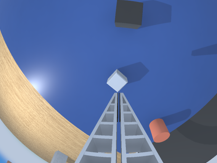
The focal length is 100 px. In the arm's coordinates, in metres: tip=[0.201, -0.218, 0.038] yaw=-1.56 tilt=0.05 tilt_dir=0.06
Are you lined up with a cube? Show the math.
Cube: at (117, 80)
Going straight down, the gripper lands at: (118, 77)
Gap right in the image ~ -0.003 m
Gap up in the image ~ -0.005 m
Image right, in the arm's axes = (cos(yaw), sin(yaw)) = (cos(-1.56), sin(-1.56)) = (0.011, -1.000)
Image up, in the arm's axes = (-sin(yaw), cos(yaw)) = (1.000, 0.011)
Move = gap right * image right + gap up * image up = -0.003 * (0.011, -1.000) + (-0.005) * (1.000, 0.011) = (-0.005, 0.003) m
Goal = tip + move = (0.201, -0.218) + (-0.005, 0.003) = (0.196, -0.215) m
Length of the move = sqrt((-0.005)**2 + 0.003**2) = 0.006 m
Lined up (within 0.02 m)? 0.006 < 0.02, so yes
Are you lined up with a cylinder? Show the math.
Cylinder: at (159, 130)
Going straight down, the gripper lands at: (118, 77)
Gap right in the image ~ 0.090 m
Gap up in the image ~ -0.116 m
Image right, in the arm's axes = (cos(yaw), sin(yaw)) = (cos(-1.56), sin(-1.56)) = (0.011, -1.000)
Image up, in the arm's axes = (-sin(yaw), cos(yaw)) = (1.000, 0.011)
Move = gap right * image right + gap up * image up = 0.090 * (0.011, -1.000) + (-0.116) * (1.000, 0.011) = (-0.115, -0.091) m
Goal = tip + move = (0.201, -0.218) + (-0.115, -0.091) = (0.086, -0.309) m
Length of the move = sqrt((-0.115)**2 + (-0.091)**2) = 0.147 m
Lined up (within 0.02 m)? 0.147 >= 0.02, so no
